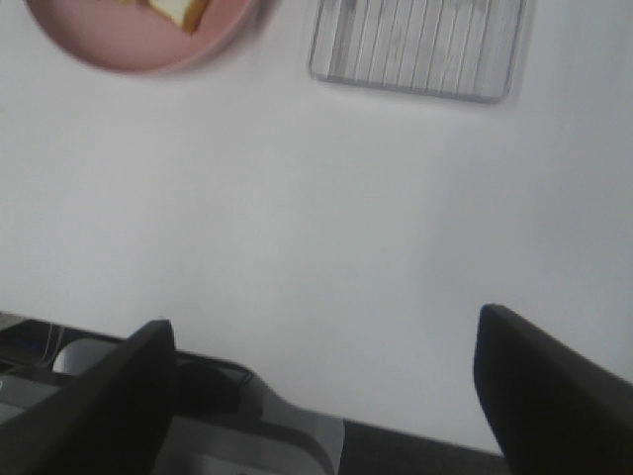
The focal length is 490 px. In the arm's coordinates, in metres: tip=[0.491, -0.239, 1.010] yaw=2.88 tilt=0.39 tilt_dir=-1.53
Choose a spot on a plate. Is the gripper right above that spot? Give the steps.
Plate: at (111, 35)
Spot straight below the gripper: (348, 263)
Gap right in the image ~ -0.193 m
Gap up in the image ~ 0.180 m
Image right, in the arm's axes = (cos(yaw), sin(yaw)) = (cos(2.88), sin(2.88)) = (-0.966, 0.259)
Image up, in the arm's axes = (-sin(yaw), cos(yaw)) = (-0.259, -0.966)
Move = gap right * image right + gap up * image up = -0.193 * (-0.966, 0.259) + 0.180 * (-0.259, -0.966) = (0.140, -0.224) m
New position = tip + move = (0.491, -0.239) + (0.140, -0.224) = (0.631, -0.463) m
Length of the move = sqrt(0.140**2 + (-0.224)**2) = 0.264 m
Lined up (within 0.02 m)? 0.264 >= 0.02, so no
